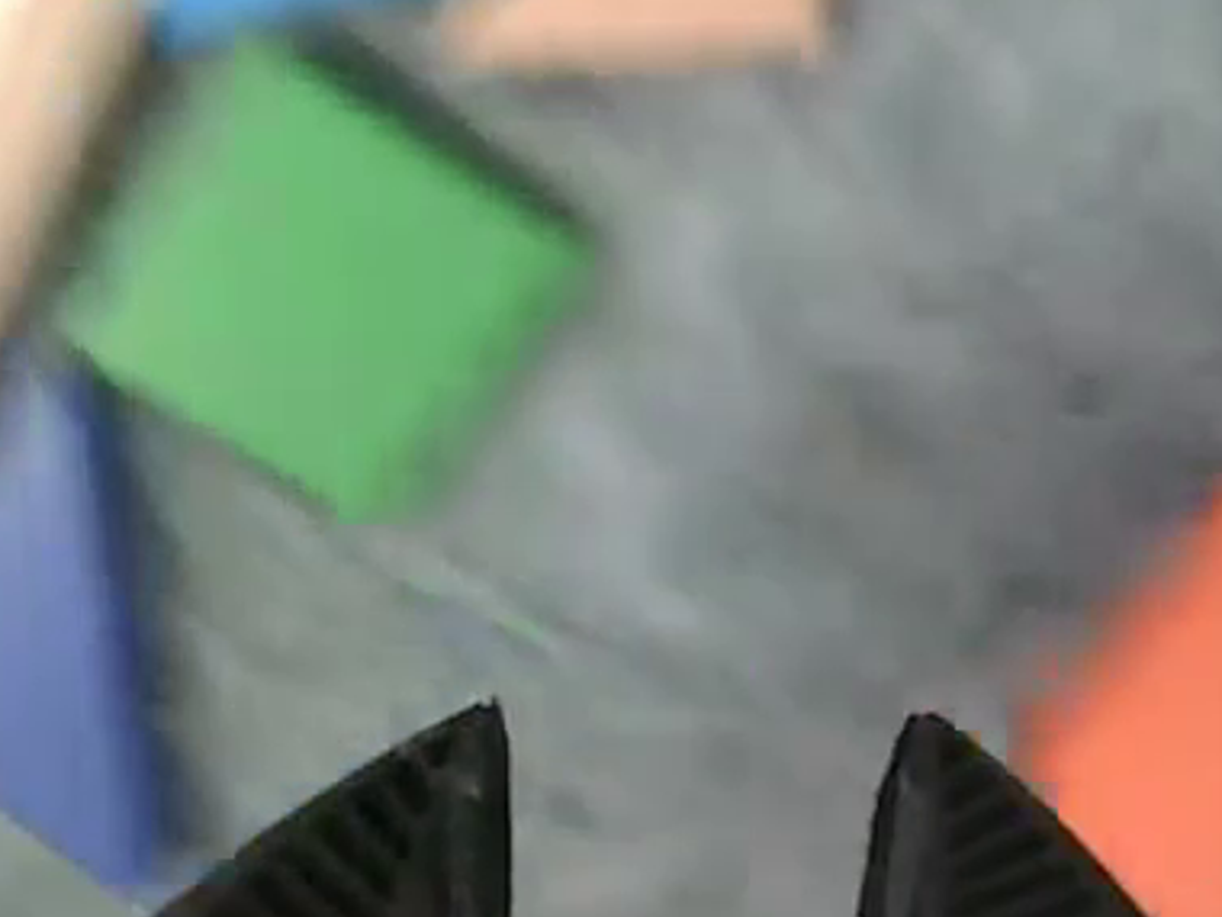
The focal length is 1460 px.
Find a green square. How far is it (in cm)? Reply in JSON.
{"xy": [313, 284], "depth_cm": 13.6}
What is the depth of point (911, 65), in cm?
13.5
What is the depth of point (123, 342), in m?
0.138
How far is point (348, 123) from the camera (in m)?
0.130
